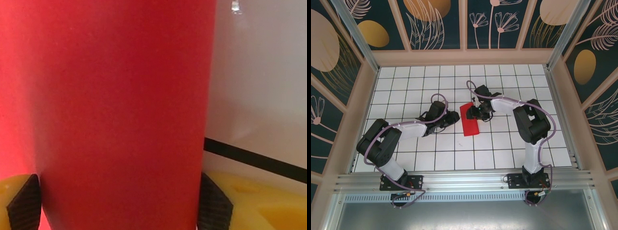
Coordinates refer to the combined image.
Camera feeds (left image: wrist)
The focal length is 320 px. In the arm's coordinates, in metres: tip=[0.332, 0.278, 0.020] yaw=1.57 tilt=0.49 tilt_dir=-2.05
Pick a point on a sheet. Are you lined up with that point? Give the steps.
Sheet: pixel (97, 36)
Spot straight below the gripper: (118, 189)
Offset right in the picture ≈ 0.003 m
Offset up in the picture ≈ 0.047 m
Picture right, in the arm's axes = (cos(yaw), sin(yaw)) = (cos(1.57), sin(1.57)) = (0.001, 1.000)
Picture up, in the arm's axes = (-sin(yaw), cos(yaw)) = (-1.000, 0.001)
Move = offset right × picture right + offset up × picture up = 0.003 × (0.001, 1.000) + 0.047 × (-1.000, 0.001) = (-0.047, 0.003) m
New position = tip + move = (0.332, 0.278) + (-0.047, 0.003) = (0.285, 0.281) m
Distance to move = √((-0.047)² + 0.003²) = 0.047 m
Lined up (within 0.02 m)? 0.047 ≥ 0.02, so no
